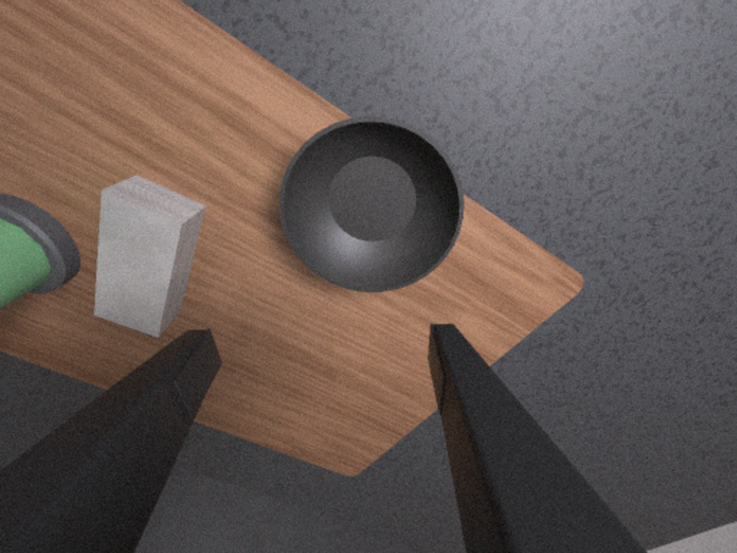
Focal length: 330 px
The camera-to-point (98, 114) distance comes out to 24 centimetres.
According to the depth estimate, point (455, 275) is 30 centimetres from the camera.
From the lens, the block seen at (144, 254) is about 25 centimetres away.
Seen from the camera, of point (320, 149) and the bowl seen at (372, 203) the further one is the bowl seen at (372, 203).
